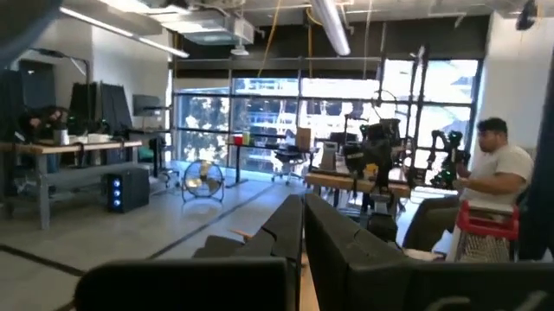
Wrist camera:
estimated 3D distance, the person @ <498, 174> to the spot at <520, 174> (meters) ... 0.1
estimated 3D distance, the spot at <359, 25> to the spot at <73, 225> (meters) ... 4.9
estimated 3D distance, the spot at <467, 15> to the spot at <66, 243> (meters) ... 5.9
estimated 3D distance, the spot at <486, 24> to the spot at <30, 117> (meters) ... 6.0
the spot at <359, 25> camera depth (meters) ... 4.7
the person @ <498, 174> distance from viewpoint (meters) ... 1.8
the spot at <73, 225> farther than the spot at <520, 174> by (meters) ... 1.2
